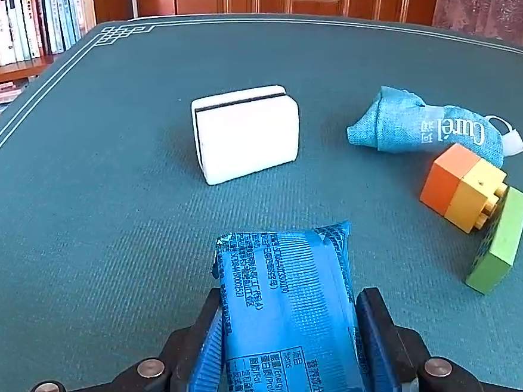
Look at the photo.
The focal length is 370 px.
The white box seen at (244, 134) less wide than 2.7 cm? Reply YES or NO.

NO.

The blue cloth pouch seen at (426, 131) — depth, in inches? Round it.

Roughly 9 in.

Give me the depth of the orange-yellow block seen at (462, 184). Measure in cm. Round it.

Roughly 19 cm.

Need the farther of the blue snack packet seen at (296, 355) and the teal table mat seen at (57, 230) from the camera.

The teal table mat.

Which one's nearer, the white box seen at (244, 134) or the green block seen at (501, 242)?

The green block.

